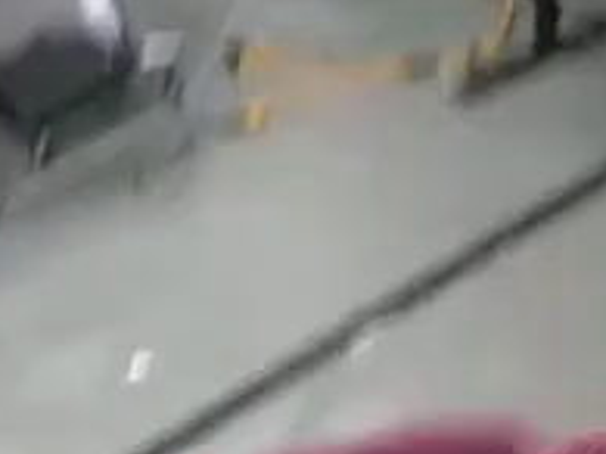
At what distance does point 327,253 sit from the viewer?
8.058ft

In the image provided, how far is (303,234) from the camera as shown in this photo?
2551mm

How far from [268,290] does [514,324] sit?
60.5 cm

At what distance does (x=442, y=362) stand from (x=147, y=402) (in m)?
0.615

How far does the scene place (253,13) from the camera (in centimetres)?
401.8

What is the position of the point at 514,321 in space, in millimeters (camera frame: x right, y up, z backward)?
(444, -198, -2069)

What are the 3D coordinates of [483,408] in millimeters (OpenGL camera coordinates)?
(342, -343, -1856)

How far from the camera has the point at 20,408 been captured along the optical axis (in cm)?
216.6

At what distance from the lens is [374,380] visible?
6.570 ft

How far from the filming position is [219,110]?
3.317 metres

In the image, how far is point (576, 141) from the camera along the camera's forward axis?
2.685 metres

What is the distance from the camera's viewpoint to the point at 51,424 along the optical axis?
2.100 meters

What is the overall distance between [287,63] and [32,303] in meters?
1.398

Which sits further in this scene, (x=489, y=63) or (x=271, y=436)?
(x=489, y=63)

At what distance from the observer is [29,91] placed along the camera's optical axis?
3.222 meters

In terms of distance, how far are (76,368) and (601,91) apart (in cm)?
166.7

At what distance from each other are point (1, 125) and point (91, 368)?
1439 mm

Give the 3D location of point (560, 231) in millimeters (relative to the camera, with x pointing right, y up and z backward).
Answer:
(607, -11, -2329)

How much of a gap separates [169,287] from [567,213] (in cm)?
97.2
